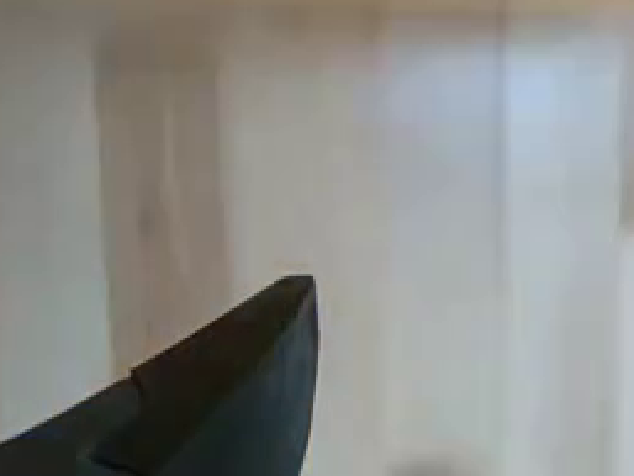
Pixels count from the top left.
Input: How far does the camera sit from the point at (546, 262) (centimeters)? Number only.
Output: 28.0
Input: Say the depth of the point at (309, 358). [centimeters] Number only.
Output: 10.1
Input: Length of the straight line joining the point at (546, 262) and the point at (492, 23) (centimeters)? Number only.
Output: 8.7
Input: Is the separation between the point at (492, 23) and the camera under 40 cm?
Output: yes
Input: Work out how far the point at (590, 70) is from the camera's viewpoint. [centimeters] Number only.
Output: 26.9
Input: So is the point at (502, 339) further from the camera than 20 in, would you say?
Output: no
